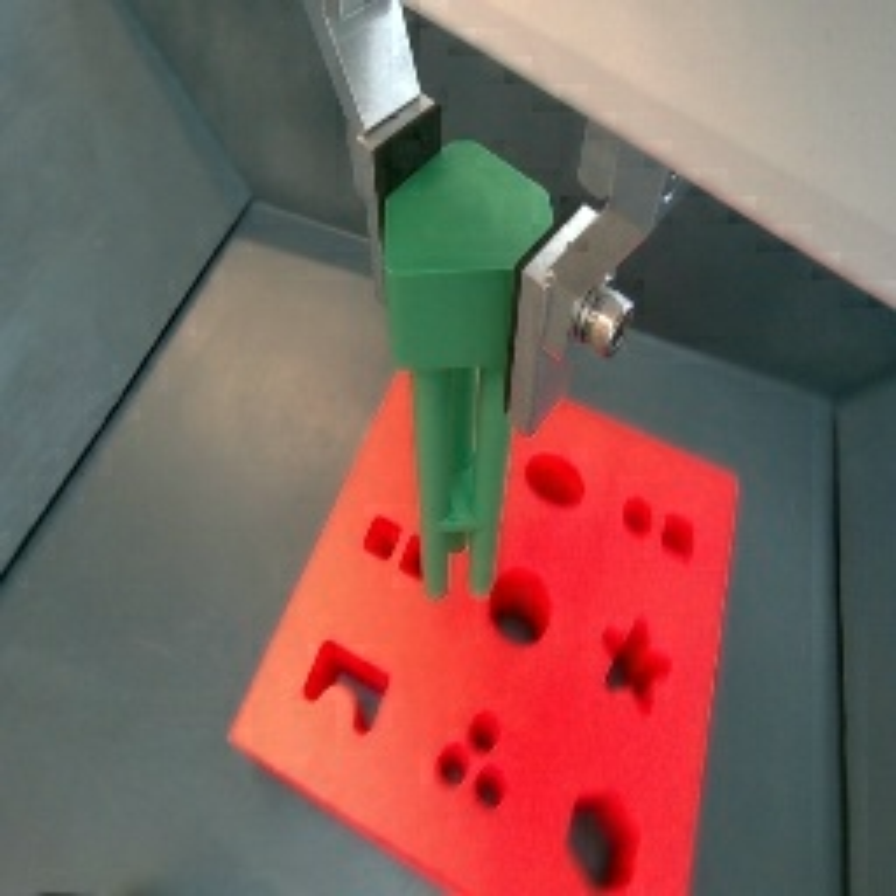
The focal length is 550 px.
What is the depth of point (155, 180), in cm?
47.5
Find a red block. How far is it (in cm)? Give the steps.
Position in the image: (544, 736)
Opposite edges: (284, 614), (710, 677)
Apparent size = sqrt((710 - 284)^2 + (677 - 614)^2) = 431 px
Actual size: about 23.8 cm
Depth = focal length * actual size / apparent size = 550 * 23.8 / 431 = 30.4 cm
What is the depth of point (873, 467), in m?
0.374
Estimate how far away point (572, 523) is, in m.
0.335
